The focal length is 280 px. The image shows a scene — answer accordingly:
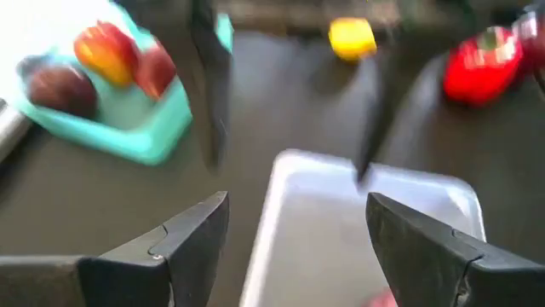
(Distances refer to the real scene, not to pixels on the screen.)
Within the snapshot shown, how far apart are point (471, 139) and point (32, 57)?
0.62 metres

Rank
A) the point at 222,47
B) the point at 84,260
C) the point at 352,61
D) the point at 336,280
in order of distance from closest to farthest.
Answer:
the point at 84,260 < the point at 222,47 < the point at 336,280 < the point at 352,61

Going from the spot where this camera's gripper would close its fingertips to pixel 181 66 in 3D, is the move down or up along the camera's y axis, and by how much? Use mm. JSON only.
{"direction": "up", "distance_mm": 63}

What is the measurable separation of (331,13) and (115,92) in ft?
1.23

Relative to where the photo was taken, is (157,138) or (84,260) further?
(157,138)

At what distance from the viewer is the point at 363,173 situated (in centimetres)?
13.6

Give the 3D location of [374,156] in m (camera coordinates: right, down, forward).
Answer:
(0.047, 0.000, 0.131)

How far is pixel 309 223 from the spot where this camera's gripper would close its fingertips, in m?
0.20

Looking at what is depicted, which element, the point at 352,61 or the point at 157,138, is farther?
the point at 352,61

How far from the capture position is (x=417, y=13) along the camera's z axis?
103 millimetres

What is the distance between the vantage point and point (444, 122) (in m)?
0.38

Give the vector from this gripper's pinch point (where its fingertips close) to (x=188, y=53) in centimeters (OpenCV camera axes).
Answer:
(-5.1, -6.8, 2.0)

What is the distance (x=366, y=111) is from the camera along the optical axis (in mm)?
386

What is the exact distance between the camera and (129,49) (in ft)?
1.20

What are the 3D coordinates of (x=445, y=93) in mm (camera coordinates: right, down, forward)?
(253, -94, 406)

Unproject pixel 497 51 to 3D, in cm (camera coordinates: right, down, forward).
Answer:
(28.4, -13.4, 34.8)

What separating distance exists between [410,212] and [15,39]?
2.194 feet

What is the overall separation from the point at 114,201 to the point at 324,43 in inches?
15.54

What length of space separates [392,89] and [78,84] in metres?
0.36

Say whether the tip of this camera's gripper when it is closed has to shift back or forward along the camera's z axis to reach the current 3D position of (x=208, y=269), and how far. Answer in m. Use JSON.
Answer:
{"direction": "back", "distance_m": 0.027}

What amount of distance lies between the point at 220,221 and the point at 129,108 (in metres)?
0.36

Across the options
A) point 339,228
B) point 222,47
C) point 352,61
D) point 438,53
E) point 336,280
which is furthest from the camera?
point 352,61

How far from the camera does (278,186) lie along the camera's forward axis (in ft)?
0.89

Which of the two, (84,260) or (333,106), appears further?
(333,106)

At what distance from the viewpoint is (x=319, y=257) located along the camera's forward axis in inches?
10.96

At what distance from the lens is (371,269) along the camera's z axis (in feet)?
0.89

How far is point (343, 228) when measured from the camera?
0.29 meters
